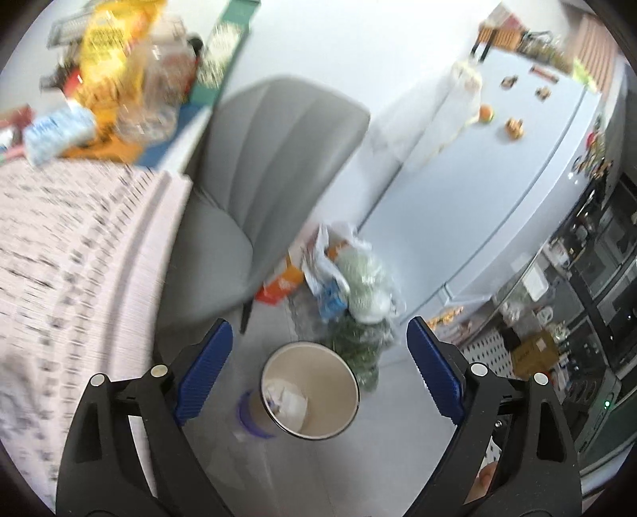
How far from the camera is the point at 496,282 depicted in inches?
30.61

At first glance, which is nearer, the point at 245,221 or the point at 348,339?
the point at 245,221

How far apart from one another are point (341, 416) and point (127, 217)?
58.9 cm

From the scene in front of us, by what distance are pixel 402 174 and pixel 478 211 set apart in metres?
0.374

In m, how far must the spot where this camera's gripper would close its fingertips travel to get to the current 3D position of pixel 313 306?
0.851

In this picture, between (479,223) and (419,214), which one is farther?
(419,214)

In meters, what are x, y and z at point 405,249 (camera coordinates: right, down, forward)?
(0.326, -0.022, 0.876)

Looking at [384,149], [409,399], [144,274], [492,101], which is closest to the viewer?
[144,274]

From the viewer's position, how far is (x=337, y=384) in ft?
1.902

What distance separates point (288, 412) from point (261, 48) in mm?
1080

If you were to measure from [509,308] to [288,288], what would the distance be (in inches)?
46.41

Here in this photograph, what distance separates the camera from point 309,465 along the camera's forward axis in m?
0.665

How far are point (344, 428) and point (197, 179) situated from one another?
0.818 metres

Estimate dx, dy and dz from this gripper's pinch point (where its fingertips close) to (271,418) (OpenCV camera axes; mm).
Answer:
(-92, 292, 274)

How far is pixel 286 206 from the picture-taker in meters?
0.520

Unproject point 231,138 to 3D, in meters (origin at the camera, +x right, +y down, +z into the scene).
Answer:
(-0.253, -0.341, 0.631)

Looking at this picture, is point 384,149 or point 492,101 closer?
point 492,101

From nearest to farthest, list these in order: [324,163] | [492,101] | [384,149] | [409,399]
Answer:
[324,163] < [492,101] < [384,149] < [409,399]

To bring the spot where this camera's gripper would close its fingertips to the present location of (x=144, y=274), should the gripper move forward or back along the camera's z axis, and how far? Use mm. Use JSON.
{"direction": "forward", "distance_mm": 52}

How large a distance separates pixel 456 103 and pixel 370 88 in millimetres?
311

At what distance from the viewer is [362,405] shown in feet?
3.093

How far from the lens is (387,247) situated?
0.959 meters

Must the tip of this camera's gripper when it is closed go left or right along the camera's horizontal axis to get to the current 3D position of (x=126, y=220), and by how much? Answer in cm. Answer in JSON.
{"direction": "left", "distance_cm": 20.7}

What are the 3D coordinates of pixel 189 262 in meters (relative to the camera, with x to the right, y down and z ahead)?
(-0.317, 0.019, 0.548)

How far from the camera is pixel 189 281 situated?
1.690ft

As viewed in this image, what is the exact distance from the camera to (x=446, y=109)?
67.9 centimetres

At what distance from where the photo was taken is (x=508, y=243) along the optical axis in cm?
53.1
